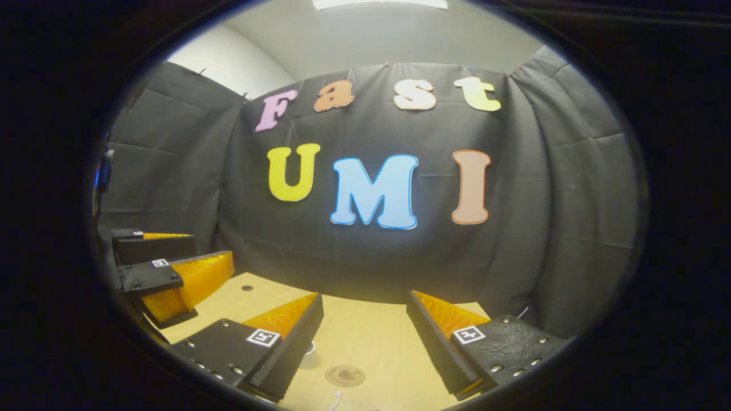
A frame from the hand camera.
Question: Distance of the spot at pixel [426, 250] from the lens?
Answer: 24.5 in.

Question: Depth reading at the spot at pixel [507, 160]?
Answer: 19.6 in.

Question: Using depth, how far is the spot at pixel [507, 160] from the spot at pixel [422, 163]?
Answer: 13.6 in.

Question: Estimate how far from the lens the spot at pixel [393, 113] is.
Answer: 22.7 in.

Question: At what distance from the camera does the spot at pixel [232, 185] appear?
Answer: 31.9 in.

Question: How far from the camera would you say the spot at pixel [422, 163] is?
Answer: 23.0 in.

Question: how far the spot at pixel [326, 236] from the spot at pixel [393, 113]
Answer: 23.1 in.

